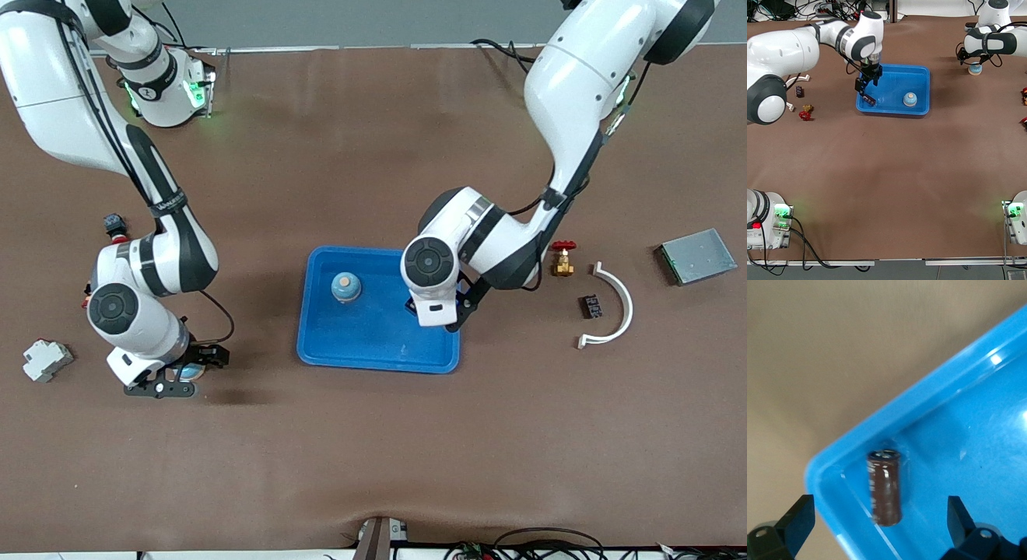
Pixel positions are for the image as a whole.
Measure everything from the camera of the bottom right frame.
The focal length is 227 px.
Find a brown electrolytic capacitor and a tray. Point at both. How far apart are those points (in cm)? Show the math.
Brown electrolytic capacitor: pixel (884, 487), depth ~ 18.4 cm
Tray: pixel (987, 431), depth ~ 18.0 cm
Difference across the image ~ 9.3 cm
Depth difference = 18.4 - 18.0 = 0.4 cm
Straight-line distance = sqrt(difference across the image**2 + depth difference**2) = sqrt(9.3**2 + 0.4**2) = 9.3 cm
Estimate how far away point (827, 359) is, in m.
0.209
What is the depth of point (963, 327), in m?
0.171
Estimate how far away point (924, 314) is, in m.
0.177
